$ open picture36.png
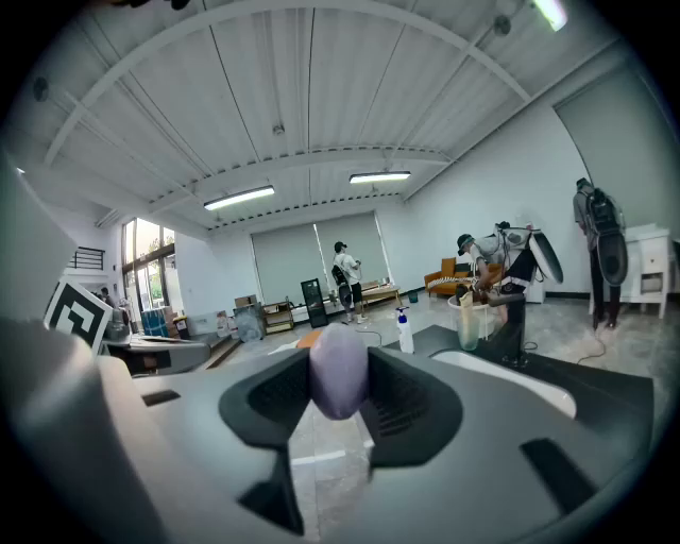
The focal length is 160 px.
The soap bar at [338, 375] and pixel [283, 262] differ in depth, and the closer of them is the soap bar at [338, 375].
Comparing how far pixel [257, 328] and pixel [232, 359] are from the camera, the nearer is pixel [232, 359].
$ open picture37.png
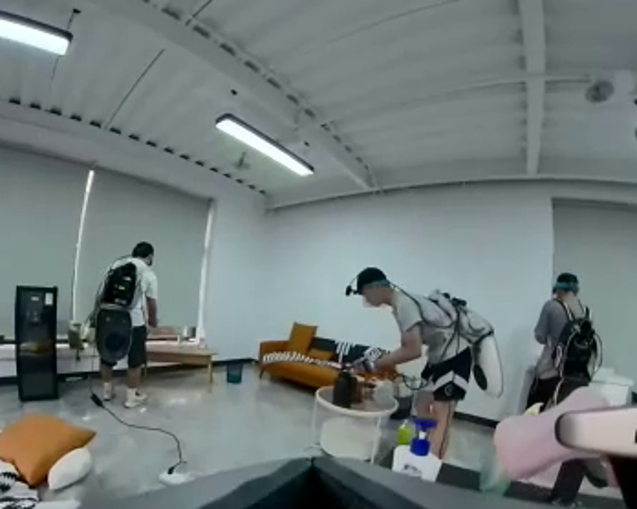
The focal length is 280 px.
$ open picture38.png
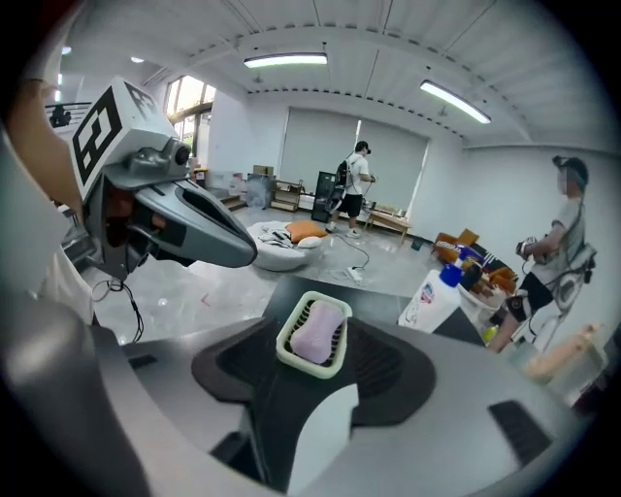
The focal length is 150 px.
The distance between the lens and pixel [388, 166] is 2.82 metres.
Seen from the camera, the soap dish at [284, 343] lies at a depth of 0.16 metres.
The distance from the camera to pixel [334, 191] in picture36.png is 3.34 metres.
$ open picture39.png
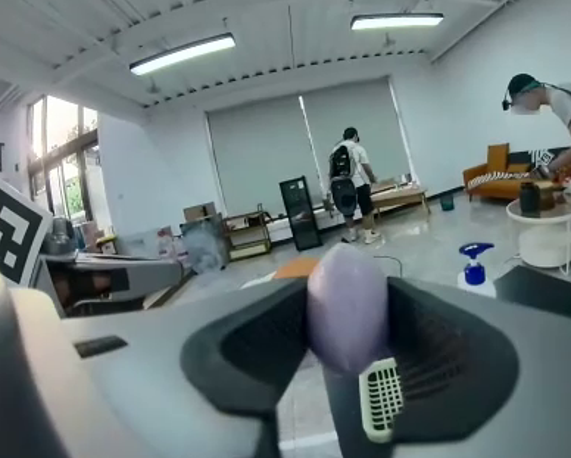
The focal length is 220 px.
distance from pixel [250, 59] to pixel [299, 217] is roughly 2.33 metres
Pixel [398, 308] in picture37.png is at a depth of 1.56 metres.
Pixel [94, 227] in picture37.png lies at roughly 2.66 metres from the camera.
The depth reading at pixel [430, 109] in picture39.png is 2.88 metres.
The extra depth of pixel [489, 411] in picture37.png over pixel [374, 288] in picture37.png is 0.61 metres.
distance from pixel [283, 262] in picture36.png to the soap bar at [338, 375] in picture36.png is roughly 3.95 metres
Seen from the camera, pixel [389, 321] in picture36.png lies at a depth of 2.66 metres.
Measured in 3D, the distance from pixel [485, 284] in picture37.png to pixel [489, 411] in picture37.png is 1.35 metres.
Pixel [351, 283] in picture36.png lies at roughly 2.95 metres from the camera.
